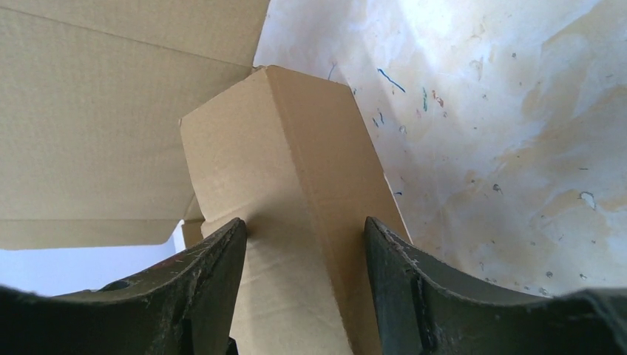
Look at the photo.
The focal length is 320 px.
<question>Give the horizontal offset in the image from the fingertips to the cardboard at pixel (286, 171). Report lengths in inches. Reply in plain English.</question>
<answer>Seen from the wrist camera, the cardboard at pixel (286, 171) is offset from the fingertips by 0.3 in left.</answer>
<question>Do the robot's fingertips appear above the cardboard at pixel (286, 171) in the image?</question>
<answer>No.</answer>
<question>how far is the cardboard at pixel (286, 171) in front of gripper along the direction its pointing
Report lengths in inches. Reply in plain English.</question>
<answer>Along the gripper's pointing direction, the cardboard at pixel (286, 171) lies ahead of the fingertips by 0.5 in.</answer>
